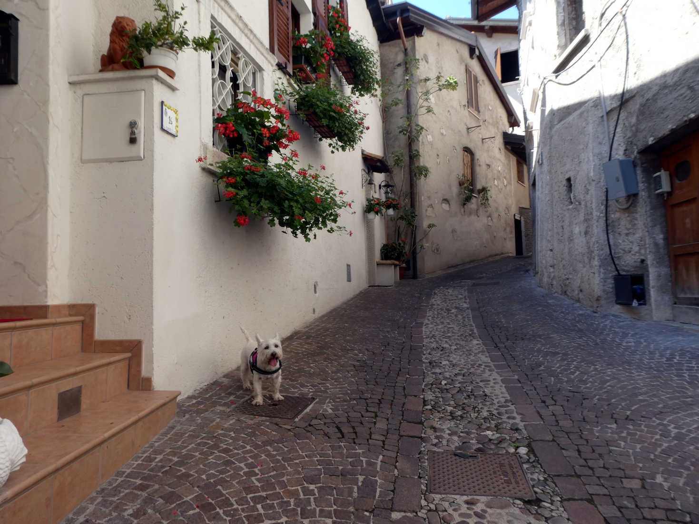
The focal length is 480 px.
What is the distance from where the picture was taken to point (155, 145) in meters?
3.85

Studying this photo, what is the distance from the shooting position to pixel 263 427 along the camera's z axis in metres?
3.59

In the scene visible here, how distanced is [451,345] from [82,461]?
445 centimetres

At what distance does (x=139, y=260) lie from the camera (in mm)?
3797

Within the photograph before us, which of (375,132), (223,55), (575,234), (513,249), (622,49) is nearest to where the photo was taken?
(223,55)

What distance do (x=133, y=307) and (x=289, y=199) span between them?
1814mm

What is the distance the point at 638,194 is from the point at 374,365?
439cm

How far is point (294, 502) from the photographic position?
2625 millimetres

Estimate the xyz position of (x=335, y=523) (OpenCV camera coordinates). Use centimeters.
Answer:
(-7, 136, 247)

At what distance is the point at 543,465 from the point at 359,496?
124 cm

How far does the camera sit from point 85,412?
10.4 feet

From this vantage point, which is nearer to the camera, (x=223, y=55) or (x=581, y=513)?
(x=581, y=513)

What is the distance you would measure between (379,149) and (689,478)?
1264 cm

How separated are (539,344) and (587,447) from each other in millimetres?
2626

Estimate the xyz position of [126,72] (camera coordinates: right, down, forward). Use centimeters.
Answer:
(-178, -151, 380)

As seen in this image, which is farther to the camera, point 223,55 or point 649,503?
point 223,55

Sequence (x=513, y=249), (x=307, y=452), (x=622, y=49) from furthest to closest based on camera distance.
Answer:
1. (x=513, y=249)
2. (x=622, y=49)
3. (x=307, y=452)

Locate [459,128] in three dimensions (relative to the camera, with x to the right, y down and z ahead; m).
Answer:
(3.97, -4.80, 17.14)

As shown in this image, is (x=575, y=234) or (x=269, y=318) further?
(x=575, y=234)

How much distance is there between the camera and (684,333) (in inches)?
215

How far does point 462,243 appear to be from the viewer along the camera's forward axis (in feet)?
55.1

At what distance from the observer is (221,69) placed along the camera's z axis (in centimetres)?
563

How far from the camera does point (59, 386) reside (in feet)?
9.89
